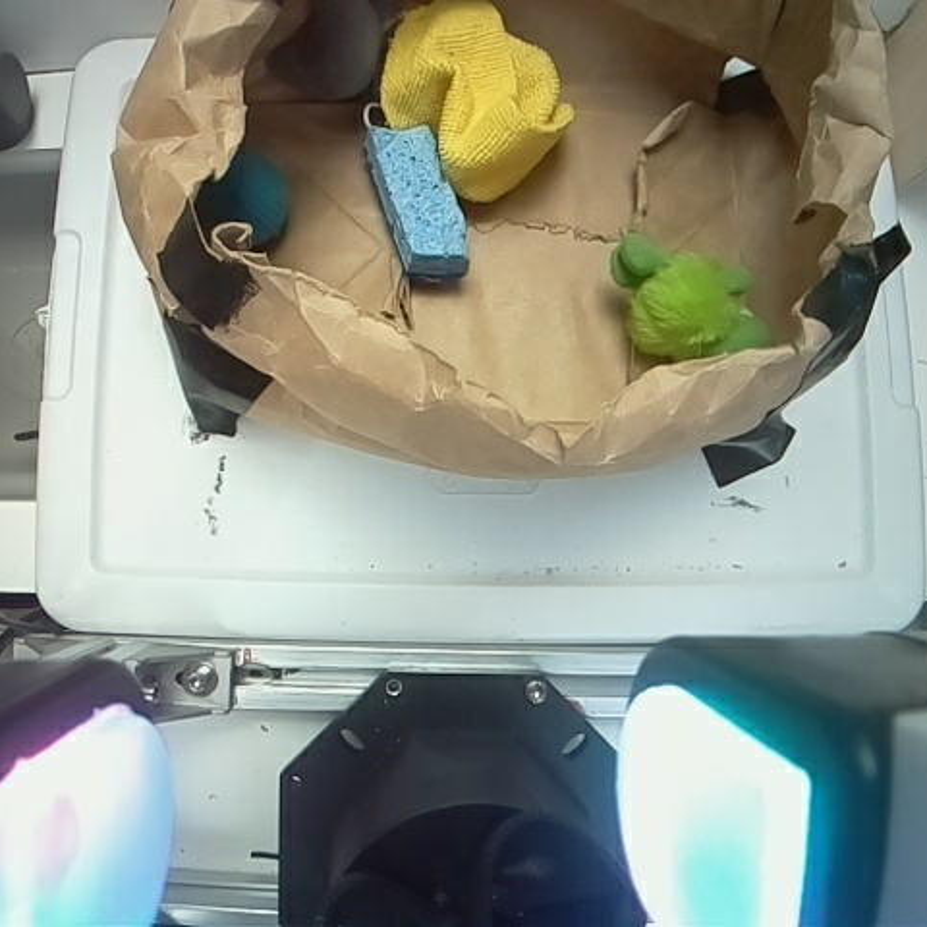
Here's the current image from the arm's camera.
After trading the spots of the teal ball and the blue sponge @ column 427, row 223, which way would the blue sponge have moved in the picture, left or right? left
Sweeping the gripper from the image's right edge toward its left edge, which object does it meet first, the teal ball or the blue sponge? the blue sponge
